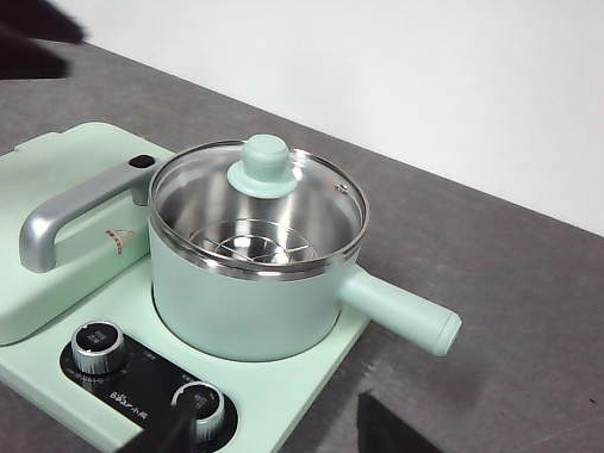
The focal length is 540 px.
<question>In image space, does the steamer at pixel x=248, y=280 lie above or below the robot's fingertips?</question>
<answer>Above.</answer>
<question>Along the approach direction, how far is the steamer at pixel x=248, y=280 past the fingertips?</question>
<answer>20.8 centimeters.</answer>
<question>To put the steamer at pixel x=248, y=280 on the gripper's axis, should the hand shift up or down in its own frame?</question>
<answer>Down.</answer>
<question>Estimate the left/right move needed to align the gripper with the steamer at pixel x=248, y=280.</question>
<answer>Left 1.7 centimeters.</answer>
